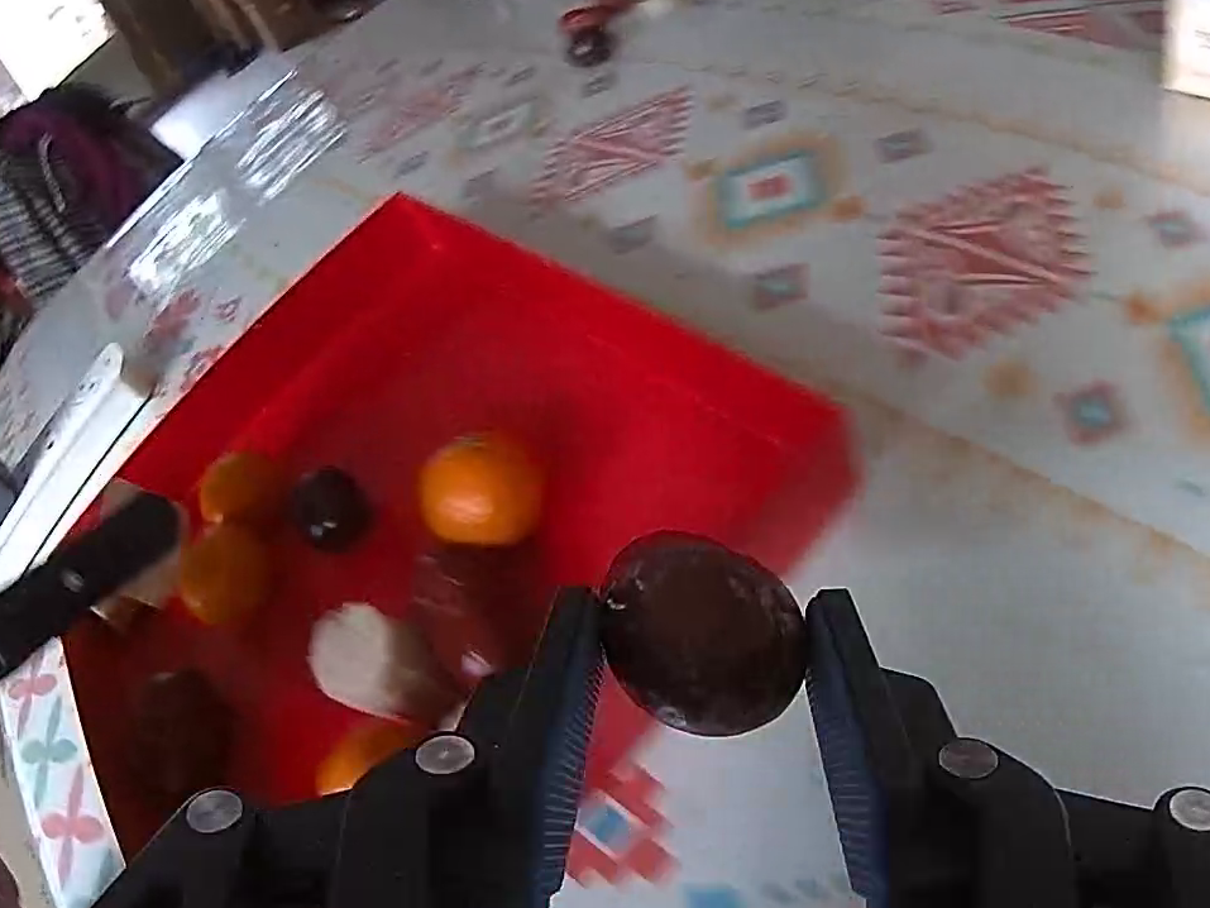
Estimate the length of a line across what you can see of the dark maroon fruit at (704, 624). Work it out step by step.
Physical size ≈ 3.2 cm
Edges: (704, 538), (704, 736)
Apparent size = 736 - 538 = 198 px
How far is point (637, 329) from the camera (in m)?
0.230
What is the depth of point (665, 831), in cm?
16.4
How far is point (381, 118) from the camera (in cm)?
46.9
